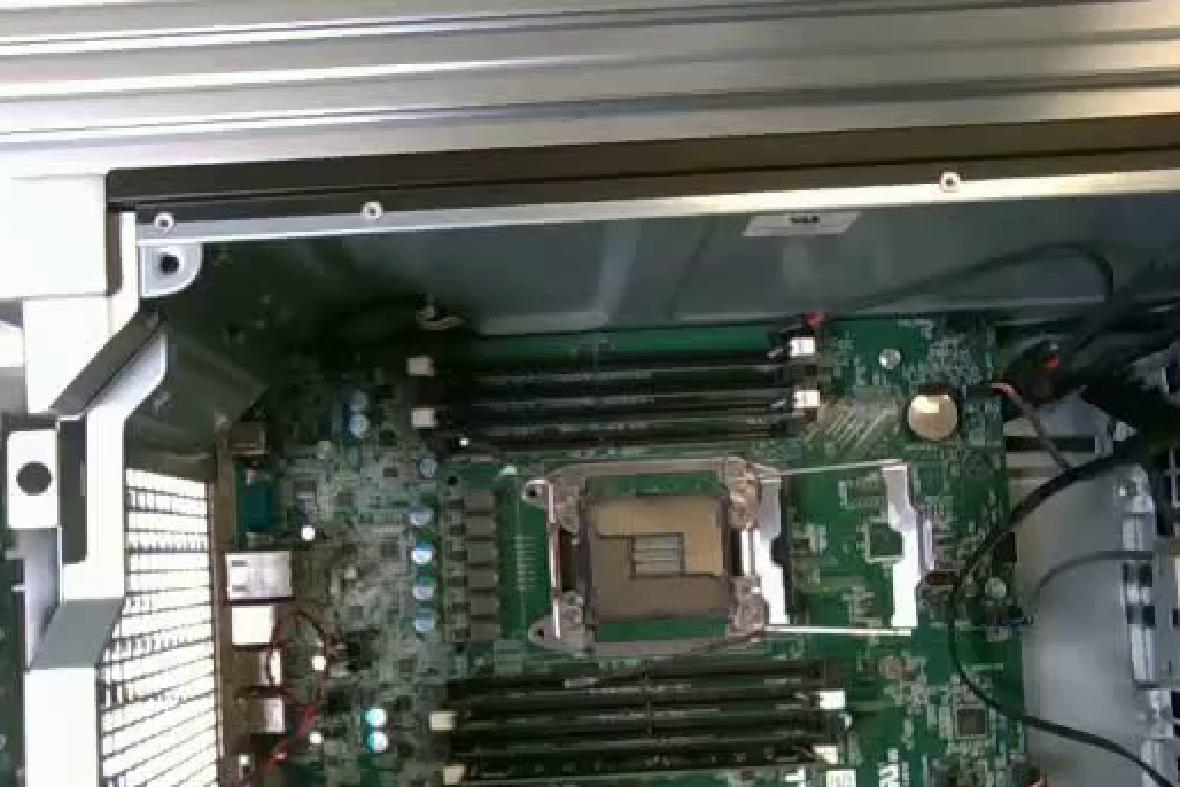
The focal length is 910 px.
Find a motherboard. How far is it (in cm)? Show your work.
Pixel: (618, 574)
Edges: (254, 671), (945, 652)
Size in pixels = √((945 − 254)² + (671 − 652)²) = 691 px
Real size ≈ 26.9 cm
Distance from the camera = focal length × real size / size in pixels = 910 × 26.9 / 691 = 35.4 cm
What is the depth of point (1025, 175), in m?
0.213
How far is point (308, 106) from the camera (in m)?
0.391
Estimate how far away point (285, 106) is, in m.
0.391
